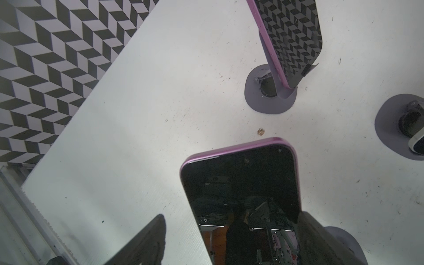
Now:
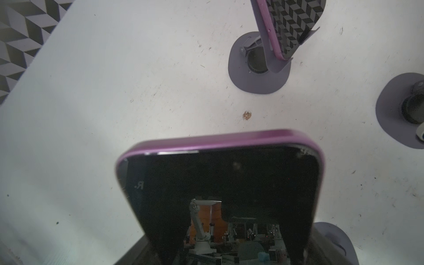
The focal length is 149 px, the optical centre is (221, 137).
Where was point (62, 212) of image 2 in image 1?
[108, 211]
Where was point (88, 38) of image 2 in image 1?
[133, 73]
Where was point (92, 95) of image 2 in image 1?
[135, 116]
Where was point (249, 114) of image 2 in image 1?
[262, 130]
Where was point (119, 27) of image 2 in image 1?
[157, 64]
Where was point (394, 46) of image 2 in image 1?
[387, 72]
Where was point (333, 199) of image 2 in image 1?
[341, 205]
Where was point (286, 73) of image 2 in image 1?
[294, 96]
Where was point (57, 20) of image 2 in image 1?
[109, 59]
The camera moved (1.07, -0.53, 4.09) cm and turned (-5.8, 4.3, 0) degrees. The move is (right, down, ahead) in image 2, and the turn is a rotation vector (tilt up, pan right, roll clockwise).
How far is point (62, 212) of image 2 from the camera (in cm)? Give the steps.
Match in image 1: (108, 211)
Lens distortion: small, but non-square pixels can throw off triangulation
Estimated depth ≈ 20.6 cm
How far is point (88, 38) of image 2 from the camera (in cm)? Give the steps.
Match in image 1: (133, 73)
Lens distortion: small, but non-square pixels can throw off triangulation
Estimated depth ≈ 24.4 cm
